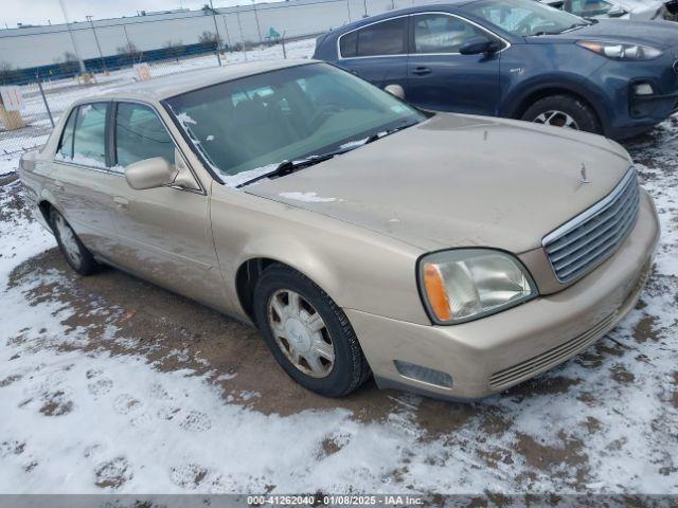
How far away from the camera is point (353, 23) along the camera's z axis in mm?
6277

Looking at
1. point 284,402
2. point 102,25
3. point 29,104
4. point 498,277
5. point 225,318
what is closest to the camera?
point 498,277

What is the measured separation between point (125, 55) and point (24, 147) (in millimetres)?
39327

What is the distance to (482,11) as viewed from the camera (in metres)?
5.35

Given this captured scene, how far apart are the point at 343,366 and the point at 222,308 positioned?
0.99 m

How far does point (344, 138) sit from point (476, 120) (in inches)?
34.0

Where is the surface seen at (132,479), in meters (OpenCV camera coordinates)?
(-0.91, 1.00, 2.37)

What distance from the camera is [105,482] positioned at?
2389 millimetres

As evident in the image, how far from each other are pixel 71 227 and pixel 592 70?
14.8ft

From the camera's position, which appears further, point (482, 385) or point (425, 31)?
point (425, 31)

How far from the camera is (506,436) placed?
2.23 metres

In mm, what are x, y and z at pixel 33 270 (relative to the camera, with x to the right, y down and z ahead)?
(-2907, 156, 5102)

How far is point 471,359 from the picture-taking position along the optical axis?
1.93m

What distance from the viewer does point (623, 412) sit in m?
2.23

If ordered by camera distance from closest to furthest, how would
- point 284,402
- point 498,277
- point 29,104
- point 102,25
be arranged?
point 498,277 < point 284,402 < point 29,104 < point 102,25

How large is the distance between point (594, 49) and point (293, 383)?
3.91 m

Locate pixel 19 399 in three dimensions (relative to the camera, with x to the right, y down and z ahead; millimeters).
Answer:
(-1835, 837, 3082)

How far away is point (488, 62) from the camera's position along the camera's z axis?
5.12m

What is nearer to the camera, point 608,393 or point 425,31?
point 608,393

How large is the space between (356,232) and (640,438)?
4.52ft

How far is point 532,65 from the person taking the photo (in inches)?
191

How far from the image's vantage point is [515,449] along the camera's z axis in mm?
2164

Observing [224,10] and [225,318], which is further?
[224,10]
